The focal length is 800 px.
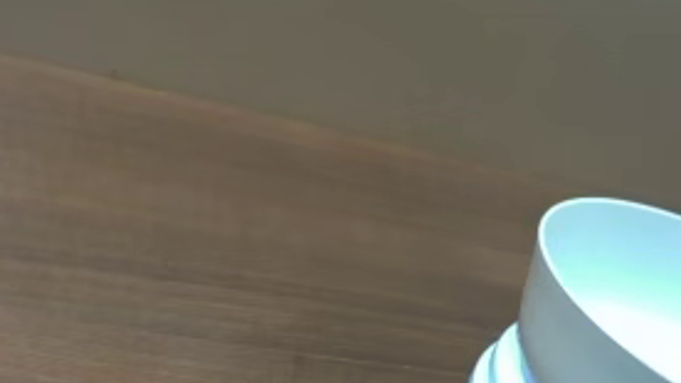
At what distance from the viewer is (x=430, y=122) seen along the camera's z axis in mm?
645

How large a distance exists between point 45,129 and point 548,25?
37.3 cm

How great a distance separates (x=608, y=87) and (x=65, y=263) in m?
0.45

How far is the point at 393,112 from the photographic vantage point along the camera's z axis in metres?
0.64

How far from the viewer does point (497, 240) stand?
0.55 meters

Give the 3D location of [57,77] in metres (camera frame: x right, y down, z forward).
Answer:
(-0.201, -0.080, 0.566)

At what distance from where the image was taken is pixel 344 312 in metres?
0.43

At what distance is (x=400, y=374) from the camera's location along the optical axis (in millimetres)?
397

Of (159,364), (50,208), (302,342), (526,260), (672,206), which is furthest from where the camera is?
(672,206)

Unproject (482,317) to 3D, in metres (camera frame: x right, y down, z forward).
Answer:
(0.082, 0.073, 0.463)

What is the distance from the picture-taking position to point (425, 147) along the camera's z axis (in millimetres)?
655

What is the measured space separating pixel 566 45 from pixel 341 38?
0.575ft

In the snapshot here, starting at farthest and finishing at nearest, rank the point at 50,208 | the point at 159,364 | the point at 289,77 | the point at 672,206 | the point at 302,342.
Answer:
the point at 672,206 > the point at 289,77 > the point at 50,208 > the point at 302,342 > the point at 159,364

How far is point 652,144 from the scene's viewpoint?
677mm

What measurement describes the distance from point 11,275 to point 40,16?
26.6 cm

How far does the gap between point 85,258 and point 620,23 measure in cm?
44.0

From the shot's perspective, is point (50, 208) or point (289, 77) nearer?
point (50, 208)

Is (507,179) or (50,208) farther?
(507,179)

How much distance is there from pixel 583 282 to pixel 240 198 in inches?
8.41

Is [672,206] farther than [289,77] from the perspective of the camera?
Yes

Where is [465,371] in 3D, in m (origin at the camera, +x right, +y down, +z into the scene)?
(0.064, 0.093, 0.413)

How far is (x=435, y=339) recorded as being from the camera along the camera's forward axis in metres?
0.43

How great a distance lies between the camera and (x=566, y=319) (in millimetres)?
301
